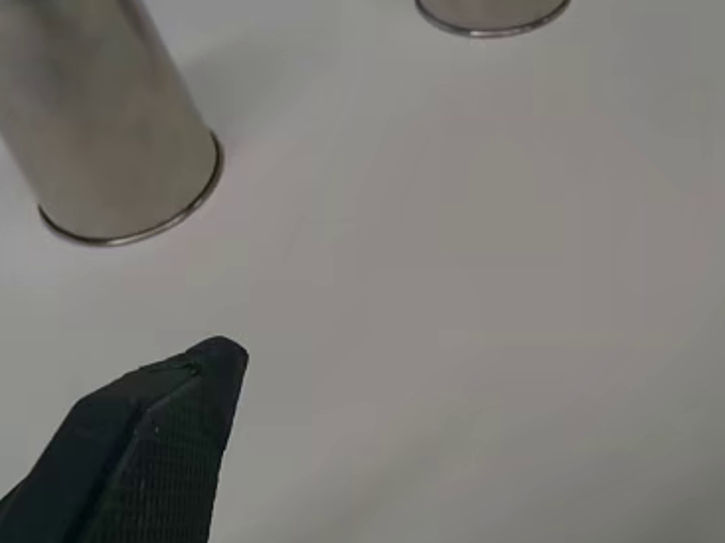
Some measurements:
**Question:** camera distance: the spot at pixel <202, 141> less than the spot at pixel <38, 24>? Write 1 for yes and 0 for no.
**Answer:** 0

**Question:** is the spot at pixel <48, 28> further away than 9 cm from cam
Write 1 for yes and 0 for no.
**Answer:** 1

**Question:** The spot at pixel <411, 488> vs the spot at pixel <87, 156>: is the first one farther from the camera? Write 1 for yes and 0 for no.
**Answer:** 0

**Question:** Can you measure the spot at pixel <38, 24> to the spot at pixel <234, 145> in cm? Round it.
**Answer:** 8 cm

**Question:** How far back from the lens is the spot at pixel <234, 145> in cm? Round it.
**Answer:** 28 cm

